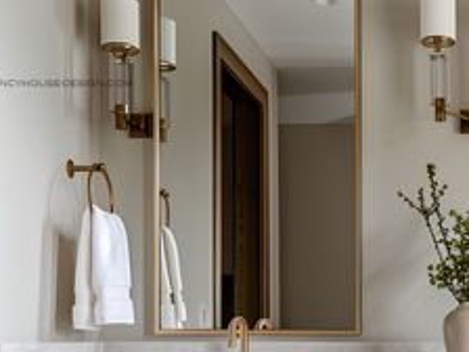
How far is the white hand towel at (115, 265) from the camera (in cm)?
272.5
